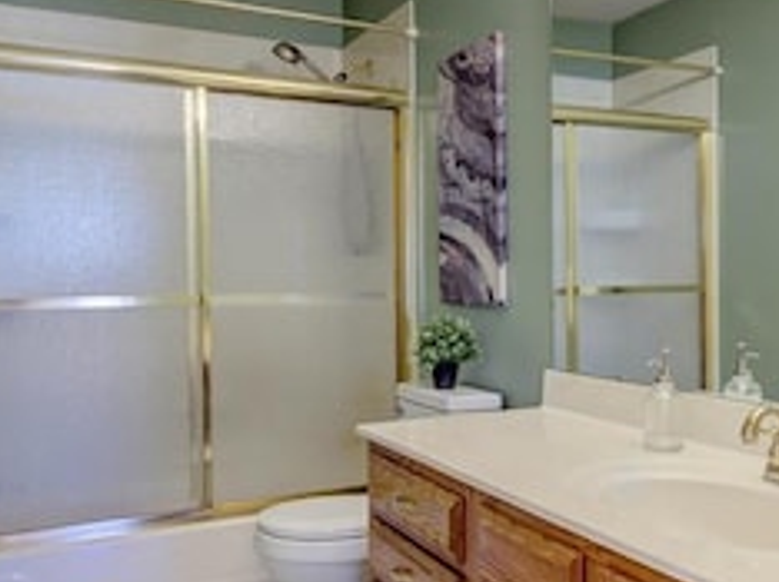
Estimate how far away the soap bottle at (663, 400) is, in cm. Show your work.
Opposite edges: (664, 348), (663, 452)
True size ≈ 22.3 cm
Size in pixels = √((664 − 663)² + (452 − 348)²) = 104 px
Focal length ≈ 840 px
Distance from the camera = focal length × true size / size in pixels = 840 × 22.3 / 104 = 180.1 cm
